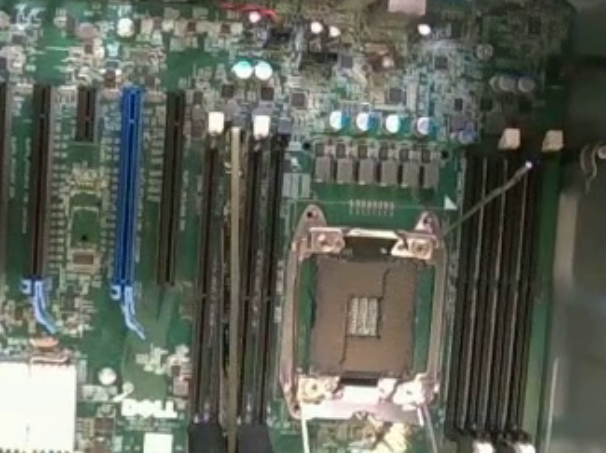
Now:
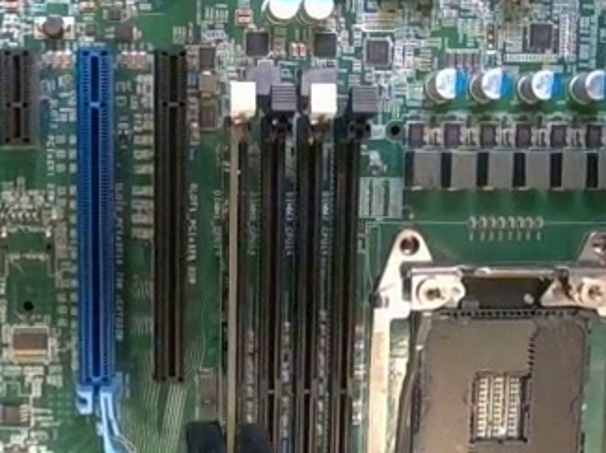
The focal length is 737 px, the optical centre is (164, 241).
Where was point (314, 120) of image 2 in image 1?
[257, 137]
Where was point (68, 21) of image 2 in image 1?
[118, 72]
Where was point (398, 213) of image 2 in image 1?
[306, 195]
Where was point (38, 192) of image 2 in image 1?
[94, 171]
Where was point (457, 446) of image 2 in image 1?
[338, 339]
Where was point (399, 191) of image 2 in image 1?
[308, 181]
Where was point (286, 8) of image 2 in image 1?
[244, 72]
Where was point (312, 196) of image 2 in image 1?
[255, 182]
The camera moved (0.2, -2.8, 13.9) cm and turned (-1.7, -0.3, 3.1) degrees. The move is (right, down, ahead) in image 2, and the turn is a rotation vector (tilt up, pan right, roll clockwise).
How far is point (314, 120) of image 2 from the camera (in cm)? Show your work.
Same point in image 1: (257, 137)
Lens distortion: small
With the camera's turn undone = (257, 137) rotated by (1.7, 0.3, -3.1) degrees = (255, 110)
Parallax in x = 255 - 314 = -59 px
Pixels from centre = 255 - 164 = 91 px
Depth = (focal length × move right - pixels from centre × move ahead) / parallax = (737 × 0.2 - 91 × 13.9) / (-59) = (147.4 - 1264.9) / (-59) = -1117.5 / (-59) = 18.9 cm
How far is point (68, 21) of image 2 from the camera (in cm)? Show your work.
Same point in image 1: (118, 72)
Lens distortion: small
With the camera's turn undone = (118, 72) rotated by (1.7, 0.3, -3.1) degrees = (112, 52)
Parallax in x = 112 - 68 = 44 px
Pixels from centre = 112 - 164 = -52 px
Depth = (focal length × move right - pixels from centre × move ahead) / parallax = (737 × 0.2 - (-52) × 13.9) / 44 = (147.4 - (-722.8)) / 44 = 870.2 / 44 = 19.8 cm
